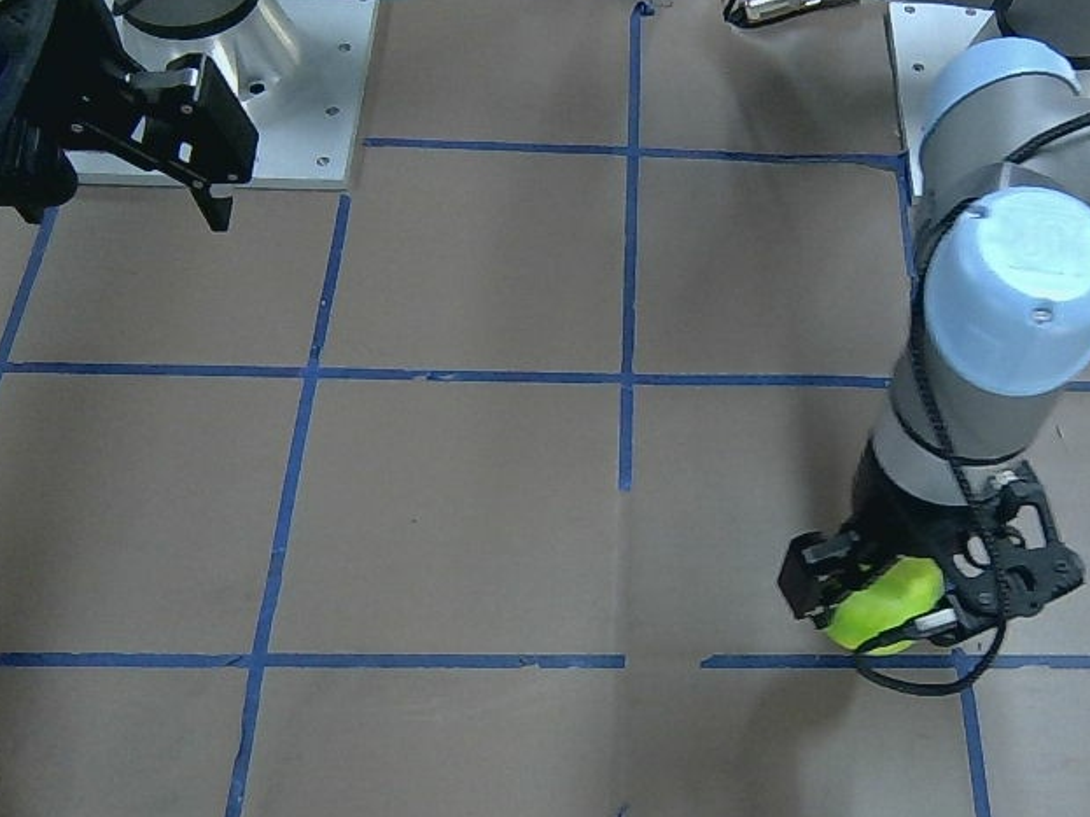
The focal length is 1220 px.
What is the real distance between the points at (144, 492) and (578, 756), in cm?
38.3
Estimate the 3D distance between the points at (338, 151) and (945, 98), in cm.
66.6
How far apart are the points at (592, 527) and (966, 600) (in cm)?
37.5
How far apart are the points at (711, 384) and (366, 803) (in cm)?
40.5
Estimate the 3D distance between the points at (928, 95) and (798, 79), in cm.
57.4
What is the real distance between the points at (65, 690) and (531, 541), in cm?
32.7
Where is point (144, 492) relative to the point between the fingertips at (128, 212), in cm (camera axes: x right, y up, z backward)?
-12.6, -14.5, -28.3
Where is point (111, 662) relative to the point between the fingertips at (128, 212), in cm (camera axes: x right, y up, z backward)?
-11.7, -26.1, -21.6
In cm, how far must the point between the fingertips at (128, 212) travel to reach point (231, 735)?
36.2
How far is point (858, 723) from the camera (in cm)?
83.8
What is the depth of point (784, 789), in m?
0.815
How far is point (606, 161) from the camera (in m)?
1.084
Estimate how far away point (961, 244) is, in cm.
49.2
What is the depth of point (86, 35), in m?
0.493
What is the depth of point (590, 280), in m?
1.019
